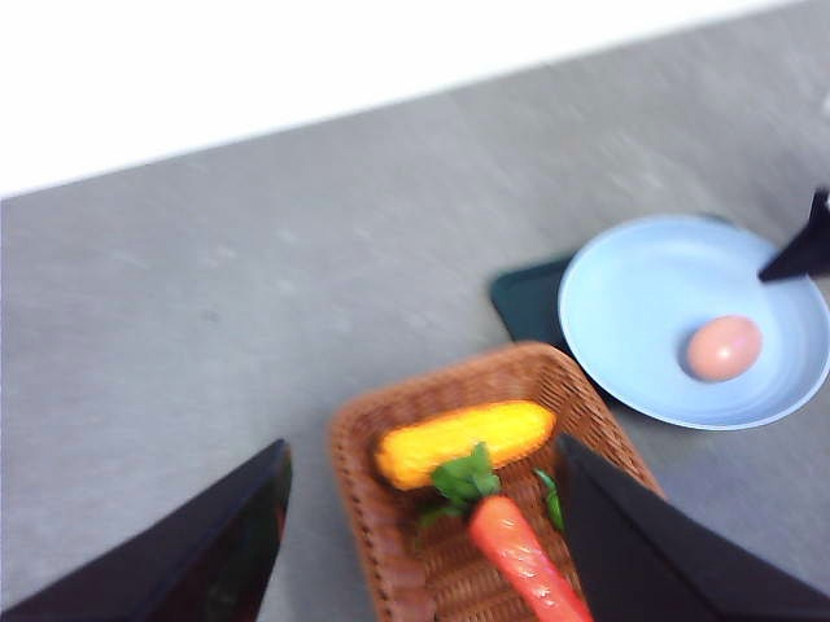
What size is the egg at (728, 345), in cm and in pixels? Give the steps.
True size ≈ 6.5 cm
Edges: (688, 366), (759, 330)
Apparent size = √((759 - 688)² + (366 - 330)²) = 80 px
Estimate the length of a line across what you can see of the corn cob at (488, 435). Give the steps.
True size ≈ 14.0 cm
Edges: (376, 463), (554, 419)
Apparent size = √((554 - 376)² + (463 - 419)²) = 183 px
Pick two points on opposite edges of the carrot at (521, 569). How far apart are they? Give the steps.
True size ≈ 2.9 cm
Edges: (507, 579), (544, 554)
Apparent size = √((544 - 507)² + (579 - 554)²) = 45 px
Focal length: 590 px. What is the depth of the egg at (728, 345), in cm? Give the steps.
Depth = focal length × true size / apparent size = 590 × 6.5 / 80 = 47.9 cm
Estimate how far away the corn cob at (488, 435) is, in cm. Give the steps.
Depth = focal length × true size / apparent size = 590 × 14.0 / 183 = 45.1 cm
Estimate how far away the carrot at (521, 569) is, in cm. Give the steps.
Depth = focal length × true size / apparent size = 590 × 2.9 / 45 = 38.0 cm
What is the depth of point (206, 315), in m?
0.592
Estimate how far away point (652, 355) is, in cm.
53.3
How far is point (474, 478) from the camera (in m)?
0.421
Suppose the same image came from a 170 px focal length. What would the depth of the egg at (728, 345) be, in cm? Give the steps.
Depth = focal length × true size / apparent size = 170 × 6.5 / 80 = 13.8 cm
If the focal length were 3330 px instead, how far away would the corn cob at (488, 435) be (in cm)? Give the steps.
Depth = focal length × true size / apparent size = 3330 × 14.0 / 183 = 254.8 cm
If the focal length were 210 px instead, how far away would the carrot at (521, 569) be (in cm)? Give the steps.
Depth = focal length × true size / apparent size = 210 × 2.9 / 45 = 13.5 cm
